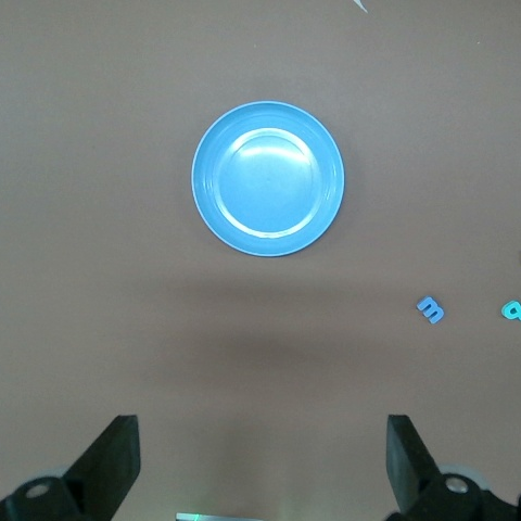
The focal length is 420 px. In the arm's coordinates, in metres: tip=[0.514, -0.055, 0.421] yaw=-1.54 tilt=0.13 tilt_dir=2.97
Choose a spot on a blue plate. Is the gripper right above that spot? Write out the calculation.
Blue plate: at (267, 173)
Where the gripper would land: (291, 246)
Gap right in the picture ≈ -0.030 m
Gap up in the picture ≈ 0.097 m
Picture right, in the arm's axes = (cos(yaw), sin(yaw)) = (cos(-1.54), sin(-1.54)) = (0.031, -1.000)
Picture up, in the arm's axes = (-sin(yaw), cos(yaw)) = (1.000, 0.031)
Move = gap right × picture right + gap up × picture up = -0.030 × (0.031, -1.000) + 0.097 × (1.000, 0.031) = (0.096, 0.033) m
New position = tip + move = (0.514, -0.055) + (0.096, 0.033) = (0.610, -0.022) m
Distance to move = √(0.096² + 0.033²) = 0.102 m
Lined up (within 0.02 m)? 0.102 ≥ 0.02, so no
